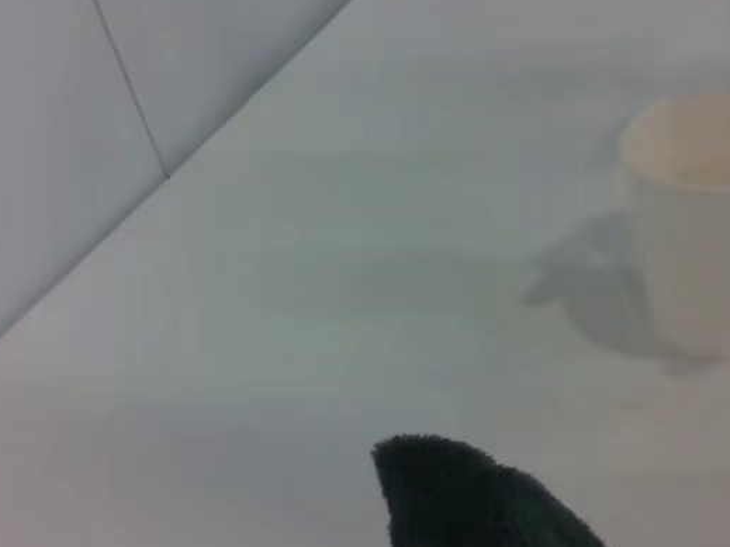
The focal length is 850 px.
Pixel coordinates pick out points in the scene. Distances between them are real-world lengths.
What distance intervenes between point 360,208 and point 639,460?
0.721 ft

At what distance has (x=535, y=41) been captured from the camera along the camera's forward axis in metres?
0.600

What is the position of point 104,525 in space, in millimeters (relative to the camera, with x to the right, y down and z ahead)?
(-97, 94, 314)

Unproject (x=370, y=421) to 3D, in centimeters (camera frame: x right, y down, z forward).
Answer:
(0.2, 5.8, 33.5)

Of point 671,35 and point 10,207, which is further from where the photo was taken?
point 671,35

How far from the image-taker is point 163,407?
1.197ft

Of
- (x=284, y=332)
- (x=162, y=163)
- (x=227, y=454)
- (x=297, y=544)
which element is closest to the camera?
(x=297, y=544)

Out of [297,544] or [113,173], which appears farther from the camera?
[113,173]

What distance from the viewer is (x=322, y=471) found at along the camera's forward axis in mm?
317

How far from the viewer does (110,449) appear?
34.9 centimetres

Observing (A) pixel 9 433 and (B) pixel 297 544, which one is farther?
(A) pixel 9 433

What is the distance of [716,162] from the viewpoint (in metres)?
0.334

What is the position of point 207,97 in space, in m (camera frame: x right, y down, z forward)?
(-0.108, -0.120, 0.588)

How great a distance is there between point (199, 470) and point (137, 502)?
1.01 inches

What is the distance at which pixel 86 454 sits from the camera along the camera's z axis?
0.348 meters

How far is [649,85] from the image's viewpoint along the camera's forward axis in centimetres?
51.6

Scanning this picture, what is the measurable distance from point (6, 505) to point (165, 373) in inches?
3.37

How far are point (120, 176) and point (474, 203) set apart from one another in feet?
0.705

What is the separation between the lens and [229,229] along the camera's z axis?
0.477 meters

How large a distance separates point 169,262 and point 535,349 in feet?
0.687

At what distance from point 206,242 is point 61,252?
8.2cm

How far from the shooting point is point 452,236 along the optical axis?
430 millimetres

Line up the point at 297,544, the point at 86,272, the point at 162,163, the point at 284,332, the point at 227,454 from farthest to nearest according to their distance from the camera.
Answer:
the point at 162,163 > the point at 86,272 > the point at 284,332 > the point at 227,454 > the point at 297,544
